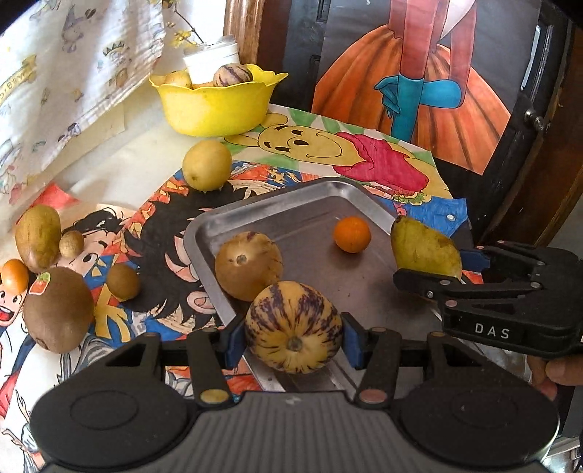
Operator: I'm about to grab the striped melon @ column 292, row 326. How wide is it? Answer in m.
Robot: Best guess: 0.049 m.
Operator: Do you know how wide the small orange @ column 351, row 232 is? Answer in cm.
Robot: I'd say 3.3 cm.
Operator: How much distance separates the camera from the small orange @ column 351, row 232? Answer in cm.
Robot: 23.0 cm from the camera.
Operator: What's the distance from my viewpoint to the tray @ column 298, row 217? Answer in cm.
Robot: It's 27.0 cm away.
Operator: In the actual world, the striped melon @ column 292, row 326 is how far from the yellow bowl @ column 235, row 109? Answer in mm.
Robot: 326 mm or so.
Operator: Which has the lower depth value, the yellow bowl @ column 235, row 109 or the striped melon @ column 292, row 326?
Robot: Should be the striped melon.
